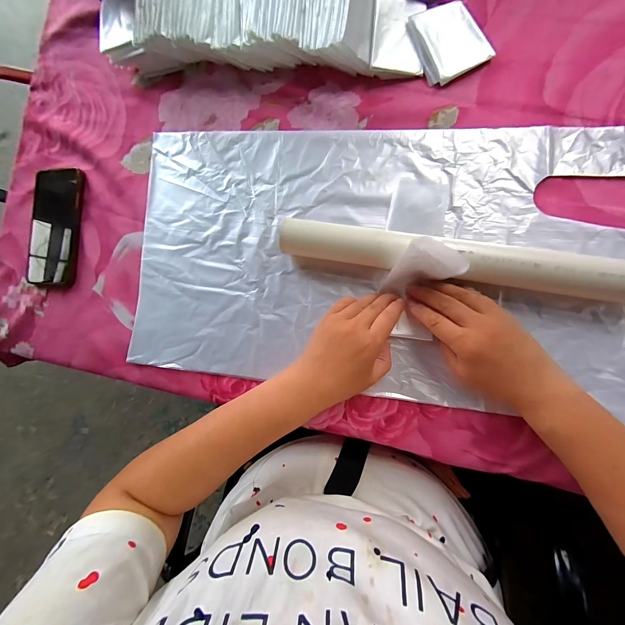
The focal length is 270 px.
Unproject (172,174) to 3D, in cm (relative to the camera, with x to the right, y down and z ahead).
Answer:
(-18.0, -17.7, 34.4)

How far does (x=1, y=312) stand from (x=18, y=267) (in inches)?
2.59

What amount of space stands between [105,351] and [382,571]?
1.270 ft

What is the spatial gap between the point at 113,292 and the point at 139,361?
0.099 metres

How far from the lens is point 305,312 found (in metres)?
0.313

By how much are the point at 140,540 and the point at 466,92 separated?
533 mm

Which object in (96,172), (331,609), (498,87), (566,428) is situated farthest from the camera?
(96,172)

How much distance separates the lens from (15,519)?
1026 mm

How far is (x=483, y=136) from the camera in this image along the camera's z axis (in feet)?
0.956

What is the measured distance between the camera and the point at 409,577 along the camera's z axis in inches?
7.23

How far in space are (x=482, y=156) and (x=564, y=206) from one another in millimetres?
97

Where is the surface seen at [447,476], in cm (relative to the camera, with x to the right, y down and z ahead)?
(17.7, 21.6, 35.0)

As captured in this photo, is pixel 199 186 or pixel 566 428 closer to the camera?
pixel 566 428

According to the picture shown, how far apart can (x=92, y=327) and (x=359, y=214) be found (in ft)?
1.232

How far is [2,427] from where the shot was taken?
0.982 meters

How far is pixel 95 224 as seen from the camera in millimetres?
356

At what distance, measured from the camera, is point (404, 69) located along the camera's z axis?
0.302m

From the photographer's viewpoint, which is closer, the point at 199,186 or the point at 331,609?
the point at 331,609

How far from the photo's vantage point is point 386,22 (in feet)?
0.973

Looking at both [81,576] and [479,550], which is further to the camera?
[479,550]

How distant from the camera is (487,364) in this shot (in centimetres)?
23.4

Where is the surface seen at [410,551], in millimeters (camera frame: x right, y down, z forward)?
(74, 182, 203)

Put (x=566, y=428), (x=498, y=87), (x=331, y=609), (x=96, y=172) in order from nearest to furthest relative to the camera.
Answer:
(x=331, y=609) → (x=566, y=428) → (x=498, y=87) → (x=96, y=172)
